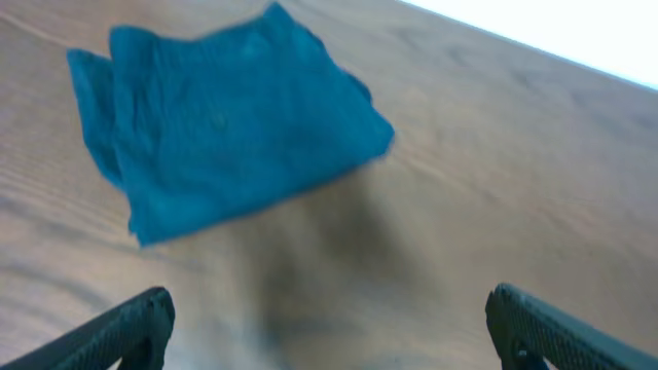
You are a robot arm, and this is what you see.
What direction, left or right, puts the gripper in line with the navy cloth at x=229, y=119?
left
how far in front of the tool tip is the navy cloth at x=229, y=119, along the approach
around 269 millimeters
